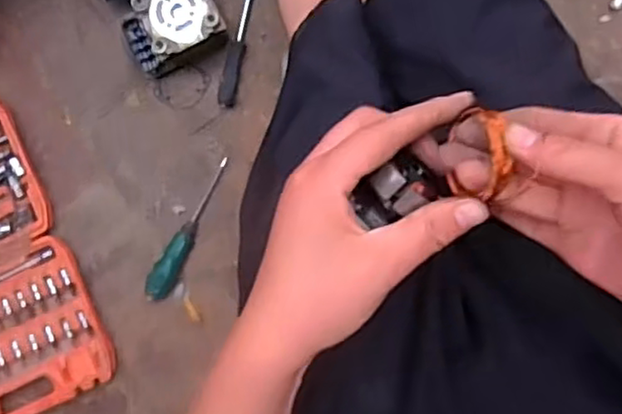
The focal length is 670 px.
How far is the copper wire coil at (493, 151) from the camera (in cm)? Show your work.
Opposite edges: (483, 109), (483, 202)
True span ≈ 4.3 cm
Apparent span = 202 − 109 = 93 px
Depth = focal length × true span ÷ apparent span = 670 × 4.3 ÷ 93 = 31.0 cm
